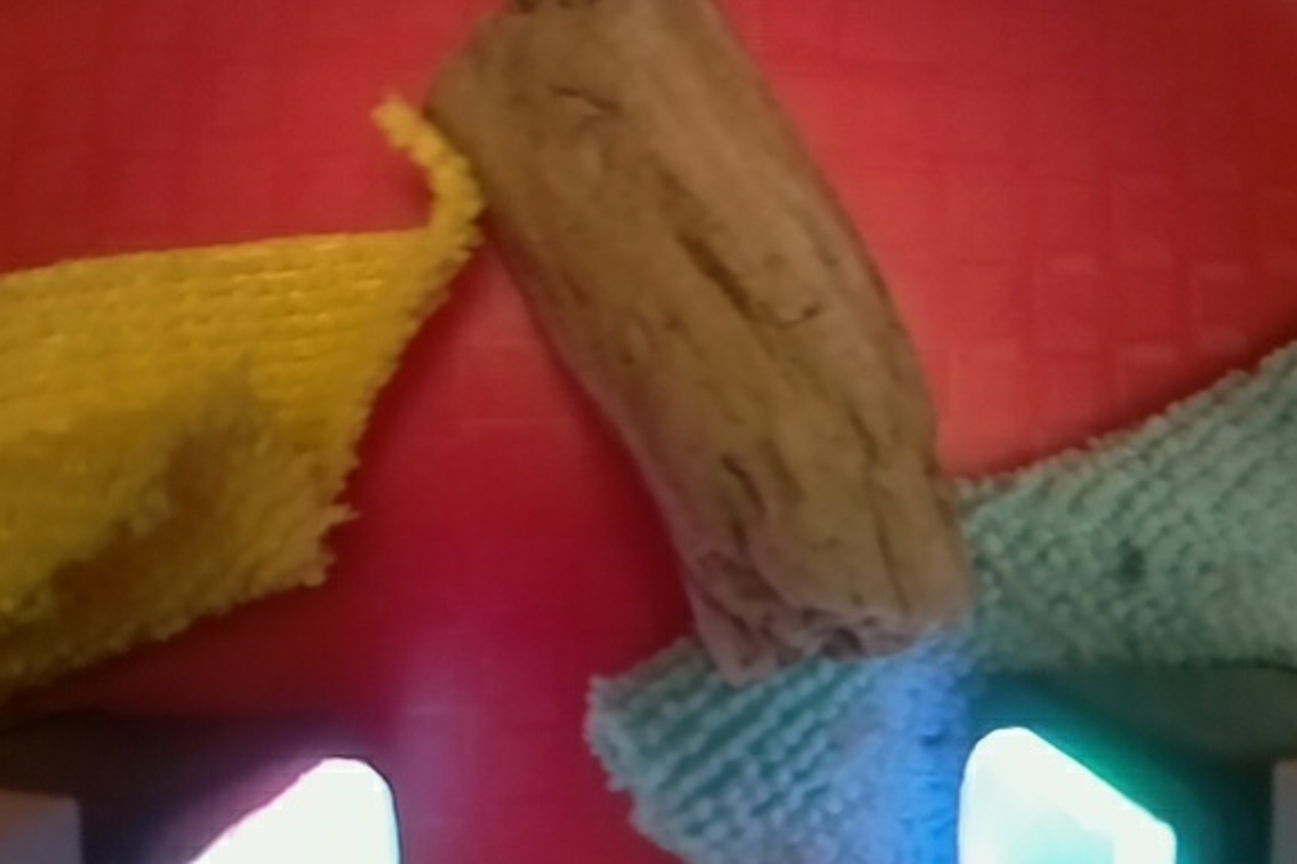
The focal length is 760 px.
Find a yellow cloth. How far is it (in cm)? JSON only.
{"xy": [149, 429], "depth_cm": 5.9}
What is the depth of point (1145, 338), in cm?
7.0
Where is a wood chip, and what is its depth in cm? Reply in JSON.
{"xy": [719, 327], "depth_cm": 5.0}
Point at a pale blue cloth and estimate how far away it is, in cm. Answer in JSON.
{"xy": [1140, 602], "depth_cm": 6.4}
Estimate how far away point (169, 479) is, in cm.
6.0
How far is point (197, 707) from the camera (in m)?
0.064
